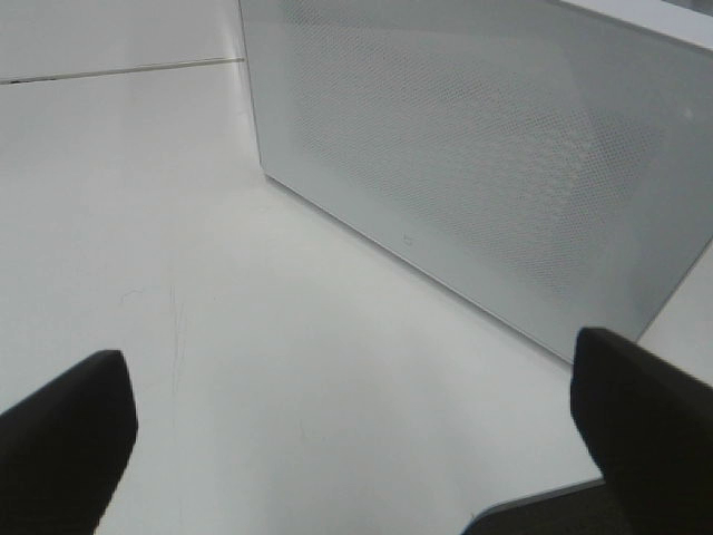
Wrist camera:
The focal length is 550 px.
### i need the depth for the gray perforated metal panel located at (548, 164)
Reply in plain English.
From the lens, the gray perforated metal panel located at (548, 164) is about 30.9 cm away.

